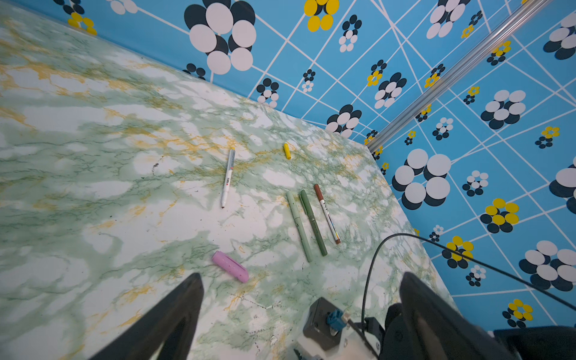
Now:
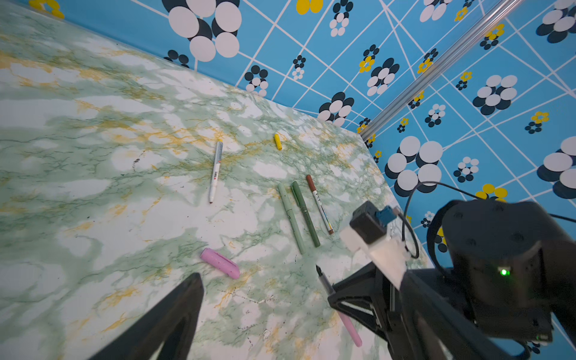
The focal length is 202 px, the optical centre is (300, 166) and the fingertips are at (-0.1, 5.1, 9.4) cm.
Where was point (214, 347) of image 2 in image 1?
[223, 349]
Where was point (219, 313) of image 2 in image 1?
[228, 316]
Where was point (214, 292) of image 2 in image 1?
[224, 295]
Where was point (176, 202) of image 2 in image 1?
[191, 206]
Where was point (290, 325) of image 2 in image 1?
[296, 333]
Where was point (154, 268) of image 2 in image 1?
[168, 268]
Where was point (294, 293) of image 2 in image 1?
[301, 301]
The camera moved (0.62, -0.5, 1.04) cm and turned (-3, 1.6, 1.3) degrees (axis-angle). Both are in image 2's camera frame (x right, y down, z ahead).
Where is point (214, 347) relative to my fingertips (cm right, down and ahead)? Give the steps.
In image 1: (223, 349)
Lens distortion: small, but non-square pixels can throw off triangulation
Depth by eye ~ 23.1 cm
Right of the camera ~ -9.9 cm
Down from the camera ~ 19.3 cm
Offset = (right, down, depth) - fingertips = (-9.9, 19.3, 23.1) - (-0.1, 5.1, 9.4) = (-9.8, 14.2, 13.7) cm
Would closing now pinch that exact spot? no
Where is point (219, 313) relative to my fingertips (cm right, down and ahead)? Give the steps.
In image 1: (228, 316)
Lens distortion: small
Without the rotation = (228, 316) rotated by (3, -1.6, -1.3) degrees = (228, 303)
Disparity in y = 303 - 313 = -10 px
Pixels from centre = 303 - 166 = 137 px
Depth = (focal length * move down - pixels from centre * move ahead) / disparity = (202 * (-0.5) - 137 * 1.04) / (-10) = (-101 - 142.48) / (-10) = -243.48 / (-10) = 24.3 cm
Right of the camera ~ -9.9 cm
Down from the camera ~ 16.6 cm
Offset = (right, down, depth) - fingertips = (-9.9, 16.6, 24.3) - (-0.1, 5.1, 9.4) = (-9.8, 11.5, 14.9) cm
Would closing now pinch that exact spot? no
